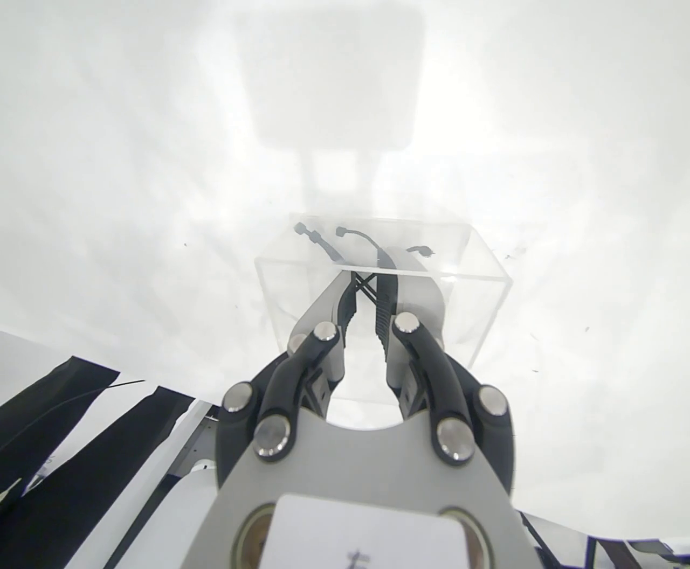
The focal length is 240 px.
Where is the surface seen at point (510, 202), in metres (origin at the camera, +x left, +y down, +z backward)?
(-0.065, -0.029, -0.108)

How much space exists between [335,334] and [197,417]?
18.54 inches

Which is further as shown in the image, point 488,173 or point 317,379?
point 488,173

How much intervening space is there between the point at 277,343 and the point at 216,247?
8.4 centimetres

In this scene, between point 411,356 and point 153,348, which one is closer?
point 411,356

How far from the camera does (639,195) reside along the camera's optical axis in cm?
10.1

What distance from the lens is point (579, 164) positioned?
9.7 cm

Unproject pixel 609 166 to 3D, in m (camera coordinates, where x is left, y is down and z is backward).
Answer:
(-0.098, -0.040, -0.096)

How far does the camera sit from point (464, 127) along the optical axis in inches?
3.72

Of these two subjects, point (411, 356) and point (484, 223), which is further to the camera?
point (484, 223)

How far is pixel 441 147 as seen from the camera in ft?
0.33

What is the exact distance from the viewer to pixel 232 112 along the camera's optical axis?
0.329 ft

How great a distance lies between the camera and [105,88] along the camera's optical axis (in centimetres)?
10.0

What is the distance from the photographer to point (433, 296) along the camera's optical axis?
3.81 inches

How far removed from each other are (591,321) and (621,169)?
0.290ft

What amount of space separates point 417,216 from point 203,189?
10.8 cm

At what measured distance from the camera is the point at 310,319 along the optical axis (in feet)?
0.30
